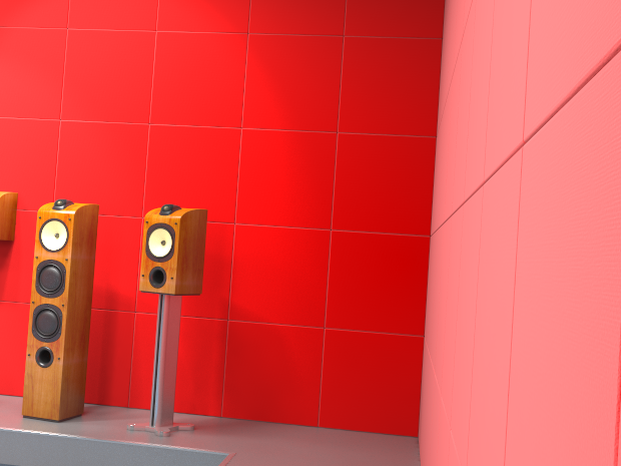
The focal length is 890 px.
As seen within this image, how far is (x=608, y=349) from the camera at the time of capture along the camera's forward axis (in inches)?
21.4

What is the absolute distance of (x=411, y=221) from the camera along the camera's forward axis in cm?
451

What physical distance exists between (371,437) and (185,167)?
1659mm

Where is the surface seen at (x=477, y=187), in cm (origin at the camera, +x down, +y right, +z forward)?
(-8, 30, 165)

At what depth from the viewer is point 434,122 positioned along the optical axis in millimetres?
4510

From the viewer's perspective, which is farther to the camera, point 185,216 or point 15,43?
point 15,43

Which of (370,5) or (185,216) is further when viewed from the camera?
(370,5)

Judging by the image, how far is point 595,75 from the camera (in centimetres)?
63

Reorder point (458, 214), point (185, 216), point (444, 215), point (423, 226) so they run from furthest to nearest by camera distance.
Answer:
1. point (423, 226)
2. point (185, 216)
3. point (444, 215)
4. point (458, 214)

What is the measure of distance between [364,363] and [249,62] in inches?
65.2

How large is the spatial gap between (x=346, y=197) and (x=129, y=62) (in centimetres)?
137

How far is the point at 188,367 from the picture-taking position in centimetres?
460

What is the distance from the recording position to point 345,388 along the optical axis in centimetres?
451

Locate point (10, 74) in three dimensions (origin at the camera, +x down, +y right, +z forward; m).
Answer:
(-0.87, -1.64, 4.75)

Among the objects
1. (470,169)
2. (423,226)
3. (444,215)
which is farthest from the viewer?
(423,226)

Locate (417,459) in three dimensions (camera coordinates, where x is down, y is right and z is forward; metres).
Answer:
(1.00, 0.47, 3.97)

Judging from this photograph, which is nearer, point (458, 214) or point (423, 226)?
point (458, 214)

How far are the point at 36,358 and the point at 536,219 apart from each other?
3654mm

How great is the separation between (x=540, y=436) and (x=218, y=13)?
415 centimetres

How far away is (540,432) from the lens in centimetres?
77

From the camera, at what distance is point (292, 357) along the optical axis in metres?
4.55

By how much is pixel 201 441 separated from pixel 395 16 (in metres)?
2.31

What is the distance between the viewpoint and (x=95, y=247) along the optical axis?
434 cm
